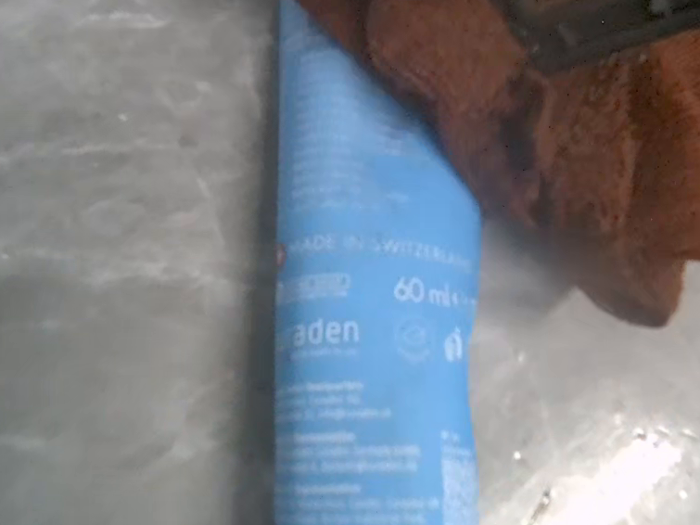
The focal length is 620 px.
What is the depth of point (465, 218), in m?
0.10
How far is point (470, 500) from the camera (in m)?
0.09
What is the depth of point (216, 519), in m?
0.10
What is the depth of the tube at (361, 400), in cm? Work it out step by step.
True size ≈ 2.8 cm
Endpoints: (274, 400), (467, 400)
Apparent size = 467 - 274 = 193 px
Depth = focal length × true size / apparent size = 620 × 2.8 / 193 = 9.0 cm
